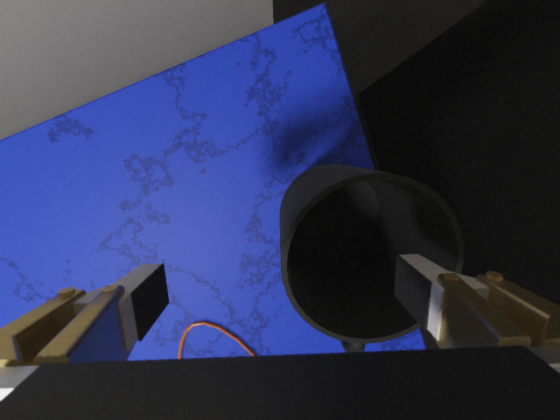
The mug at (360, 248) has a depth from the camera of 9 in.
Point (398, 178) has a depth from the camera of 5 in.
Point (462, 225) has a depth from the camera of 26 in.
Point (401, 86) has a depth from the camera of 28 in.
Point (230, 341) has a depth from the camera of 10 in.
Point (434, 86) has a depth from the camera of 23 in.
